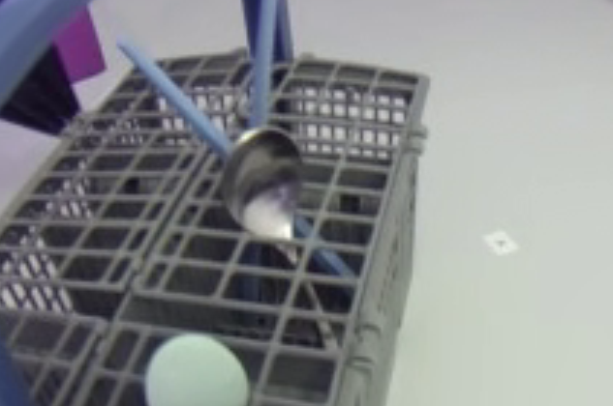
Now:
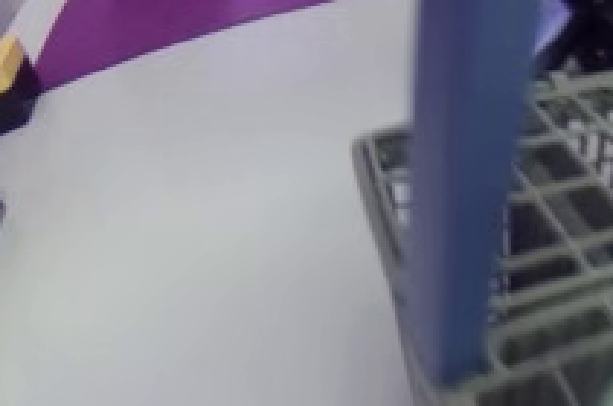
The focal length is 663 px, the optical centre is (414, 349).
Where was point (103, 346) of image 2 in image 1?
out of view
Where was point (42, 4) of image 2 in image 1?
out of view
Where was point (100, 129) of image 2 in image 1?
out of view
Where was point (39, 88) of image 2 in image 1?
out of view
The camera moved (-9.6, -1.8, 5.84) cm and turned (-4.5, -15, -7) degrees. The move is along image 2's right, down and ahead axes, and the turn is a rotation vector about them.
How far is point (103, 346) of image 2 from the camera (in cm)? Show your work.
Same point in image 1: out of view, so can't triangulate
Estimated depth ≈ 30.2 cm
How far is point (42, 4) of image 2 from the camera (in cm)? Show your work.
Same point in image 1: out of view, so can't triangulate
Estimated depth ≈ 62.7 cm
